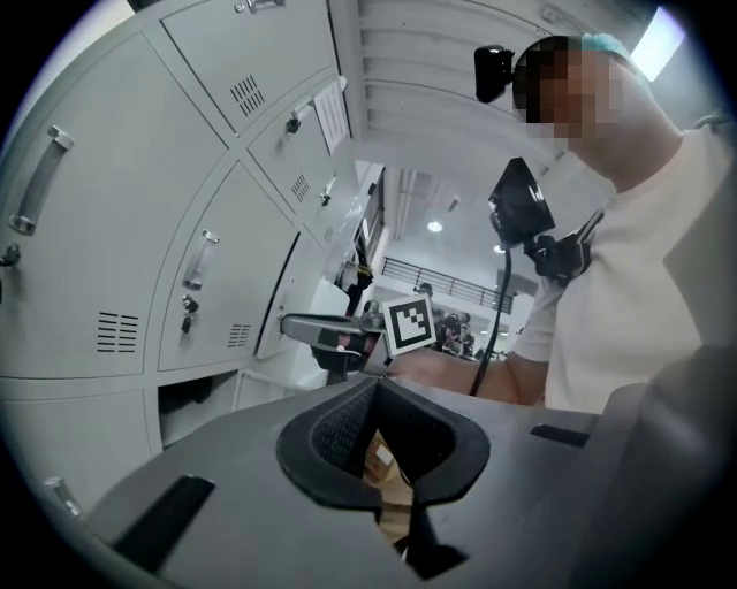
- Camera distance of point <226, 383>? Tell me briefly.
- 415 millimeters from the camera.
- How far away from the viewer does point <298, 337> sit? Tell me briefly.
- Roughly 194 millimeters.
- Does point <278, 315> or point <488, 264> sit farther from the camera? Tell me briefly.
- Point <488, 264>.
